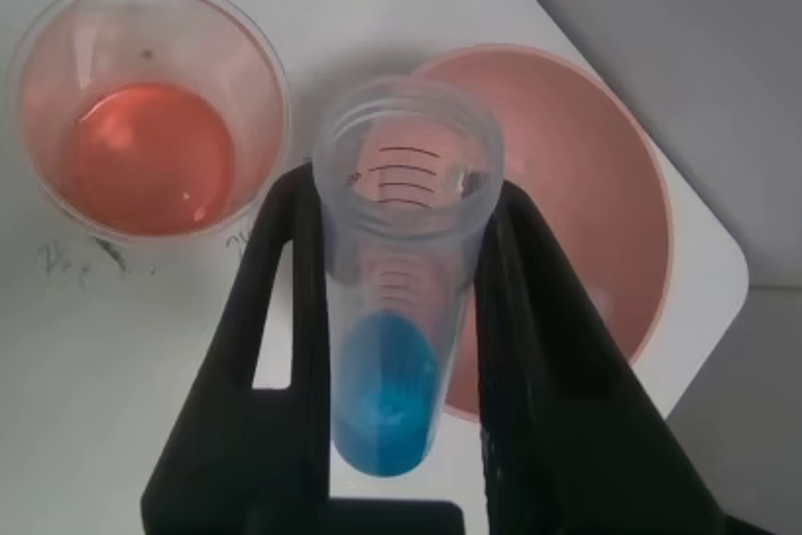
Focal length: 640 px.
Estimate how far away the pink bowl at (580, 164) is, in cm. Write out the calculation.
Actual size: about 12.7 cm
Opposite edges: (489, 46), (666, 287)
Size in pixels = sqrt((666 - 489)^2 + (287 - 46)^2) = 299 px
Distance from the camera = focal length * actual size / size in pixels = 640 * 12.7 / 299 = 27.2 cm
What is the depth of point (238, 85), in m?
0.30
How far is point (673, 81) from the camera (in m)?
0.33
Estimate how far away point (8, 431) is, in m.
0.26
